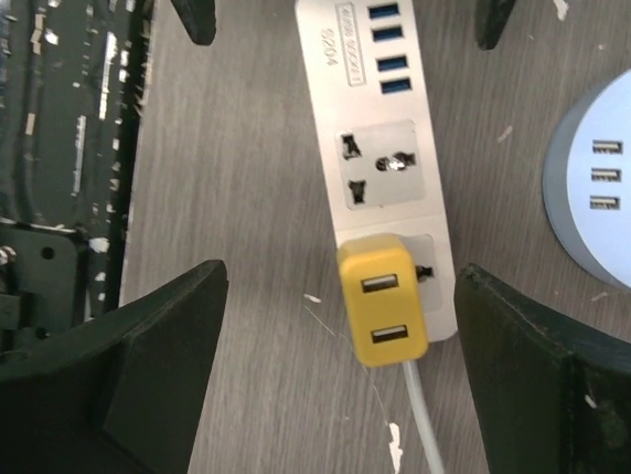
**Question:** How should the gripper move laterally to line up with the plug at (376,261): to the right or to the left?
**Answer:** right

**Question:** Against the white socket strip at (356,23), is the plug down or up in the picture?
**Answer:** down

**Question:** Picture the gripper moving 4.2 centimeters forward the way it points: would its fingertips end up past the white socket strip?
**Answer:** nope

